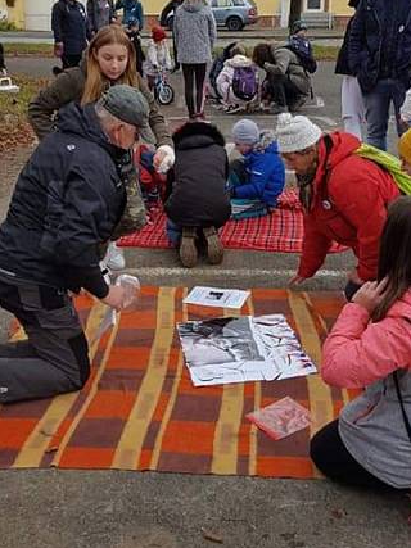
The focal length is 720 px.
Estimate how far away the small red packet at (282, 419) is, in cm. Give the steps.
Endpoints: (257, 429), (305, 407)
True span ~ 20.5 cm
Apparent span = sqrt((305 - 257)**2 + (429 - 407)**2) = 53 px
Distance = focal length * true span / apparent span = 720 * 20.5 / 53 = 278.5 cm
